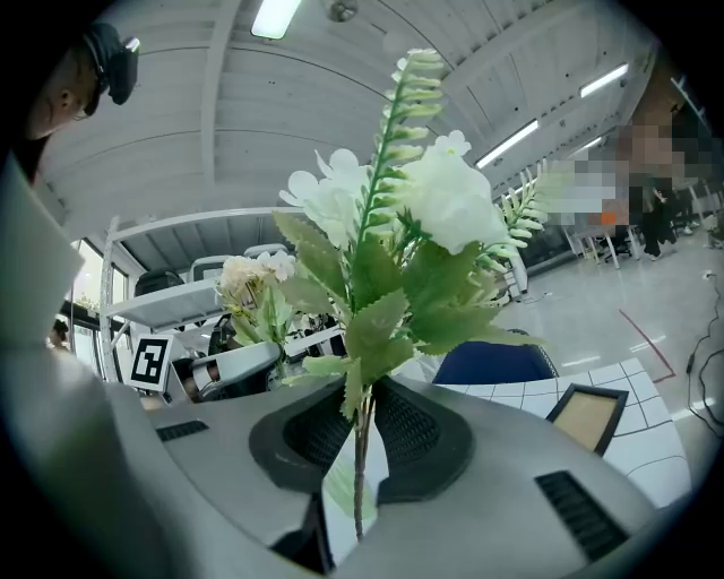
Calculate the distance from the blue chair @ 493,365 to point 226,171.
about 8.2 ft

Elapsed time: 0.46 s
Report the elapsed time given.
0.46 s

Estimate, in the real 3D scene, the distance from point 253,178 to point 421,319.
about 7.5 ft

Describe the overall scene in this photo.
A fisheye view shows artificial white flowers with green leaves standing upright close to the camera. Behind them is a large indoor workspace with a white-tiled table, metal shelving, a shiny floor and ceiling lights. A person wearing a dark cap is partly visible at the upper left.

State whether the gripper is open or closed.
It isn't clear from this view whether the gripper is open or closed.

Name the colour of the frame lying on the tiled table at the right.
The frame is black.

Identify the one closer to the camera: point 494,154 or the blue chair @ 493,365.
the blue chair @ 493,365

